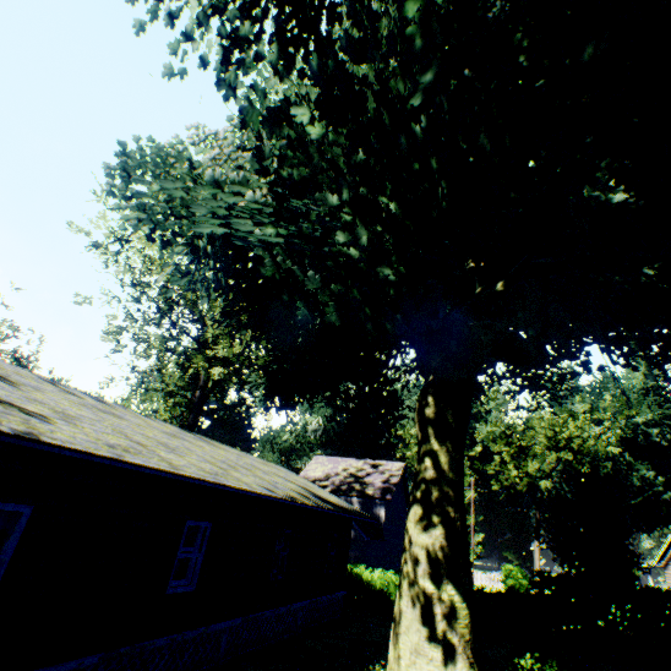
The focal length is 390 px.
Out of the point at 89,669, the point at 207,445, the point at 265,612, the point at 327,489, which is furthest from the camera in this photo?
the point at 327,489

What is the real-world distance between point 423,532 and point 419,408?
319cm

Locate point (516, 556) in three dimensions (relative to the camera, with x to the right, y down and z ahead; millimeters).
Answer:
(35094, 42852, 75000)

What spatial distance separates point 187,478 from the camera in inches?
343

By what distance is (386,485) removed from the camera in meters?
41.1

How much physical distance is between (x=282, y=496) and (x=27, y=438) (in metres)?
7.85

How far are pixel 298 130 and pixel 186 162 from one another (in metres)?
5.75

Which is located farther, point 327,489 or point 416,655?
point 327,489

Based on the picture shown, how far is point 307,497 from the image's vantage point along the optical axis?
1533 cm

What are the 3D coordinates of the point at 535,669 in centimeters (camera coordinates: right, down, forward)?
(439, 729, 847)

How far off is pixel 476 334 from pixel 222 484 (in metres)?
8.64

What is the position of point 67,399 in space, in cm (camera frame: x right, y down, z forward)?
(-677, 163, 1031)

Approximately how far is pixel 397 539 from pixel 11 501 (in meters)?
42.8

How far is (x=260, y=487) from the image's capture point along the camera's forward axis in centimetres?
1178

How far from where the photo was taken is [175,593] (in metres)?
9.92

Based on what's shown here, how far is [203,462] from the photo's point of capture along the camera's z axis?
11279 millimetres

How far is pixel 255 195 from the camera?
32.6 feet

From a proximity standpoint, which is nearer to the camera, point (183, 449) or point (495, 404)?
point (183, 449)

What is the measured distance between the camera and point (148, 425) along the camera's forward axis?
13040 mm

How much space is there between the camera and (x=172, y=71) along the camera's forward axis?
859cm

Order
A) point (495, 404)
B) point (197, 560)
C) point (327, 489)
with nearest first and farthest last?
point (197, 560), point (327, 489), point (495, 404)

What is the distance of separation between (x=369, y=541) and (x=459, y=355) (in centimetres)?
2803
